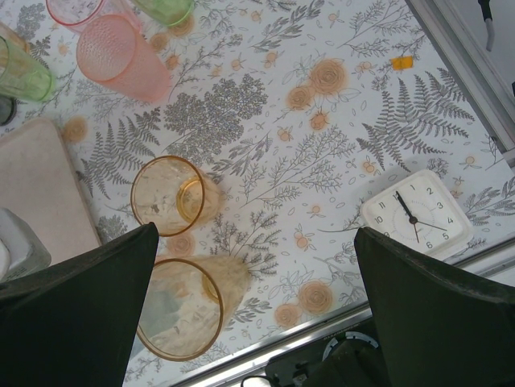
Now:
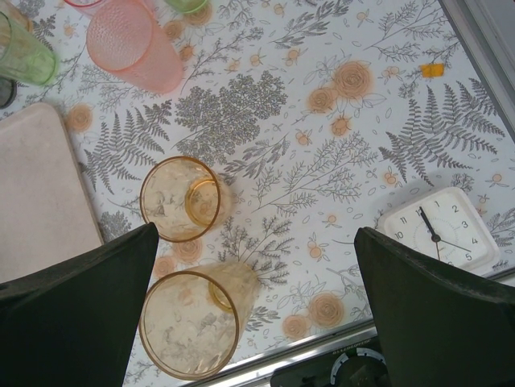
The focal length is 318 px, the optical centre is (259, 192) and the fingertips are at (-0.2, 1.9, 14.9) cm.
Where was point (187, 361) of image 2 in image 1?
[179, 346]
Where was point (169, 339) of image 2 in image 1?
[162, 326]
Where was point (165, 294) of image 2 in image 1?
[157, 286]
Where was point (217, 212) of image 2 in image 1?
[202, 205]
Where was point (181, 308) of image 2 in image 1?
[174, 299]
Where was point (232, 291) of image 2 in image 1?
[220, 282]
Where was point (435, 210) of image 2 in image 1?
[411, 194]
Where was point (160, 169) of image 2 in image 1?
[149, 170]
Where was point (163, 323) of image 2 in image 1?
[157, 313]
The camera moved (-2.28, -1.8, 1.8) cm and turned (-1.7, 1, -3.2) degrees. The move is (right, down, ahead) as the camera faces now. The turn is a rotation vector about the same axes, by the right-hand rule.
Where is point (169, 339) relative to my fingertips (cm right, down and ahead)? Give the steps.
In image 1: (162, 326)
Lens distortion: small
With the camera's turn undone = (162, 326) rotated by (1.7, -1, 3.2) degrees = (150, 310)
Parallax in y = 310 - 339 = -29 px
Pixels from centre = 310 - 192 = 118 px
Depth = (focal length × move down - pixels from centre × move ahead) / parallax = (318 × (-1.8) - 118 × 1.8) / (-29) = (-572.4 - 212.4) / (-29) = -784.8 / (-29) = 27.1 cm
Right of the camera = (x - centre x) × depth / focal length = (169 - 259) × 27.1 / 318 = -7.7 cm
Down from the camera = (y - centre y) × depth / focal length = (339 - 192) × 27.1 / 318 = 12.5 cm
Offset = (right, down, depth) - fingertips = (-7.7, 12.5, 27.1) - (-0.2, 1.9, 14.9) = (-7.5, 10.6, 12.2) cm
Is that point where the fingertips would close? no
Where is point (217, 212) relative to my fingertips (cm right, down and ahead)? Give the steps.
In image 1: (202, 205)
Lens distortion: small
With the camera's turn undone = (202, 205) rotated by (1.7, -1, 3.2) degrees = (196, 192)
Parallax in x = 196 - 217 = -21 px
Pixels from centre = 196 - 259 = -63 px
Depth = (focal length × move right - pixels from centre × move ahead) / parallax = (318 × (-2.28) - (-63) × 1.8) / (-21) = (-725.04 - (-113.4)) / (-21) = -611.64 / (-21) = 29.1 cm
Right of the camera = (x - centre x) × depth / focal length = (217 - 259) × 29.1 / 318 = -3.8 cm
Down from the camera = (y - centre y) × depth / focal length = (212 - 192) × 29.1 / 318 = 1.8 cm
Offset = (right, down, depth) - fingertips = (-3.8, 1.8, 29.1) - (-0.2, 1.9, 14.9) = (-3.6, -0.1, 14.2) cm
Is that point where the fingertips would close? no
